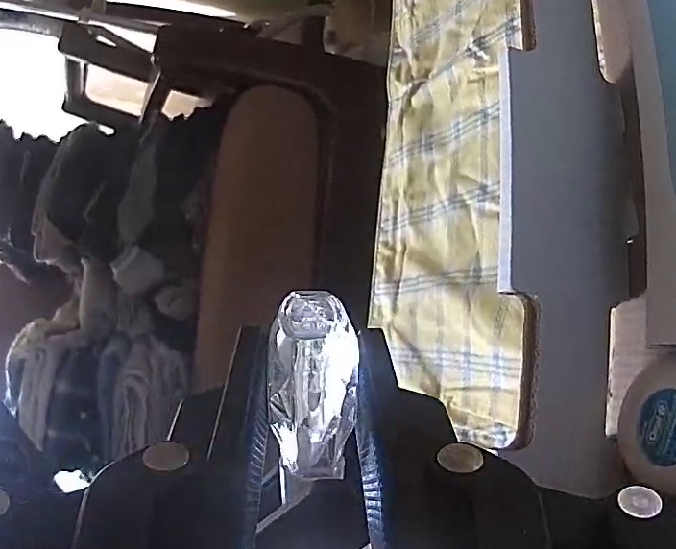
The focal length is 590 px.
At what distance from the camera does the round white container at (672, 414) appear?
About 16.6 cm
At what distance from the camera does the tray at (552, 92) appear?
About 20.7 cm
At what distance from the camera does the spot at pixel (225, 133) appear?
About 95.0 cm
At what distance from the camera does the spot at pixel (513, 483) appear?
About 7.8 cm
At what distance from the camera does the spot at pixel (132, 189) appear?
About 96.6 cm
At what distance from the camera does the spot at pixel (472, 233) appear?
About 32.8 cm
